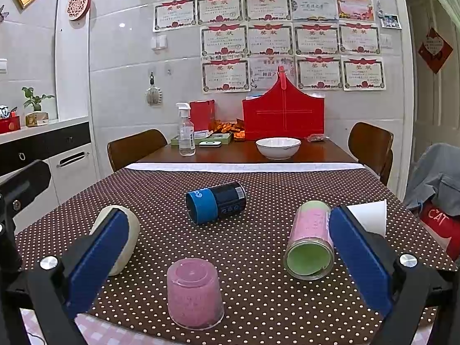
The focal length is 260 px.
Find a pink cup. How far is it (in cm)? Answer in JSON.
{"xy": [194, 295], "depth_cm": 22.5}
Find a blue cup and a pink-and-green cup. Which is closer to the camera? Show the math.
Blue cup: pixel (216, 202), depth ≈ 47.9 cm
Pink-and-green cup: pixel (310, 240), depth ≈ 30.0 cm
Compare the depths: 30.0 < 47.9
Closer to the camera: pink-and-green cup
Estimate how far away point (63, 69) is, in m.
1.59
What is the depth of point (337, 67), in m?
1.36
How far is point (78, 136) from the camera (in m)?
1.50
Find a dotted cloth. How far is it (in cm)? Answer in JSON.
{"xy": [269, 304], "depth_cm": 26.7}
